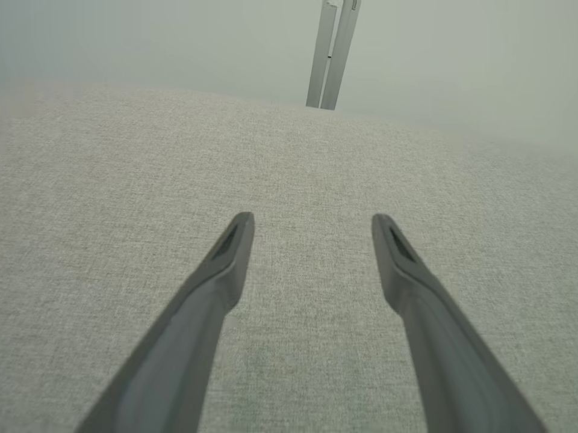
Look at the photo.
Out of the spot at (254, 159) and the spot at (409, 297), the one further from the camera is the spot at (254, 159).
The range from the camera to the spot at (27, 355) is 14.4 cm.
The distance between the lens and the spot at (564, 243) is 24.3 cm.
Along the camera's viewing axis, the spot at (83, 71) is 67.9 cm out.
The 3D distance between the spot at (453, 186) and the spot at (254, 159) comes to 20.0 cm.
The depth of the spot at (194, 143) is 28.5 cm.
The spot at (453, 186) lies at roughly 28.4 cm from the camera.
